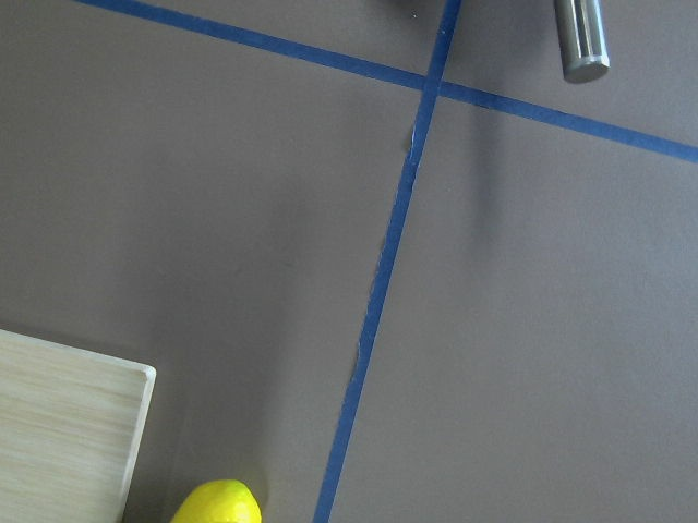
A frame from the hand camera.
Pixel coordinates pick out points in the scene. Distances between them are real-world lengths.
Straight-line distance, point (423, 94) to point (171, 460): 29 centimetres.
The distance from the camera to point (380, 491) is 33 centimetres.
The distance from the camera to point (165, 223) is 33 centimetres.
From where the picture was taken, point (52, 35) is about 33 centimetres away.
